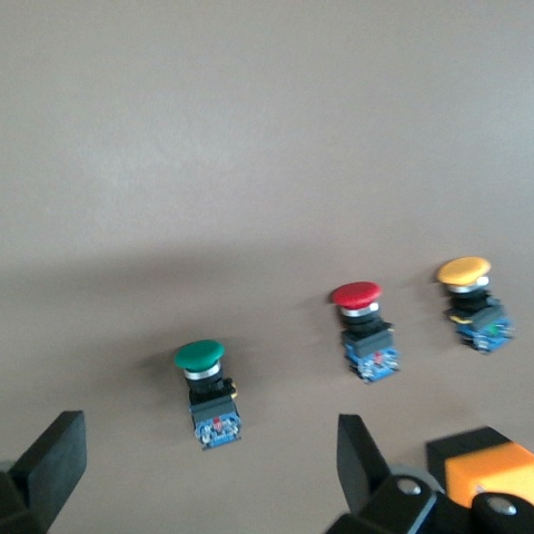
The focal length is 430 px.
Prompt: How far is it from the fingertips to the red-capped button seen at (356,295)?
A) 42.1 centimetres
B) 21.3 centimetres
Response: B

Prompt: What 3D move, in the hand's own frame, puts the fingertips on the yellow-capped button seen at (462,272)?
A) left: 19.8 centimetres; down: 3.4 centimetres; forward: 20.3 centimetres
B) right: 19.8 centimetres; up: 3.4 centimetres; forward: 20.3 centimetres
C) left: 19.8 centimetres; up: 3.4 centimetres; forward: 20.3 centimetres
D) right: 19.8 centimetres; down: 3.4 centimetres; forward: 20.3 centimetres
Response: B

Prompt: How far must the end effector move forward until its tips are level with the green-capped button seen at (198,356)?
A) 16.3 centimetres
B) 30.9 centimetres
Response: A

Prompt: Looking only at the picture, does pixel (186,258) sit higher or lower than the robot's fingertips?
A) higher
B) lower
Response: A

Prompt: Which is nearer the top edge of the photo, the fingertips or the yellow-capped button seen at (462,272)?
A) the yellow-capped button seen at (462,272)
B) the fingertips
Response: A

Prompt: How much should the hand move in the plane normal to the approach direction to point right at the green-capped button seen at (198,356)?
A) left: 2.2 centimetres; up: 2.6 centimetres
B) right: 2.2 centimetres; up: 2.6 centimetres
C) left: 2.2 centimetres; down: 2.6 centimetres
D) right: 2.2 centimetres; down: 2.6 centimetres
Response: C

